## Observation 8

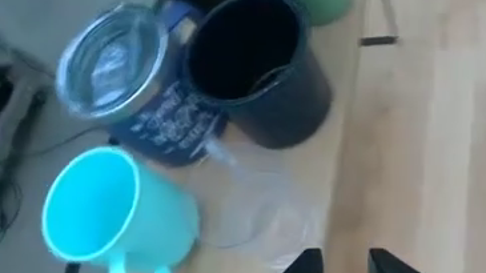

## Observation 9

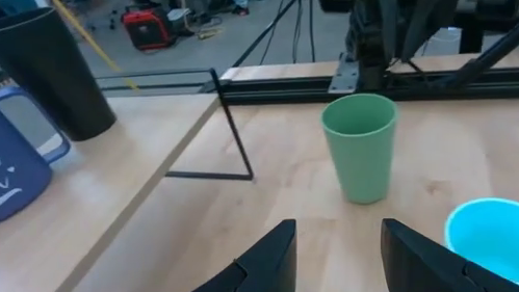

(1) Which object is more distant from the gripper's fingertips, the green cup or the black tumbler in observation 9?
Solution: the black tumbler
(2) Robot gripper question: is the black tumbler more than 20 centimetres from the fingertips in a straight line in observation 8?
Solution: yes
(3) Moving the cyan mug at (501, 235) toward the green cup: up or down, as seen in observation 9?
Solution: up
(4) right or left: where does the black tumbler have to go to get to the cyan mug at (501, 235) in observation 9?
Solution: right
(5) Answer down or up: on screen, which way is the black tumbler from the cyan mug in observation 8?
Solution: up
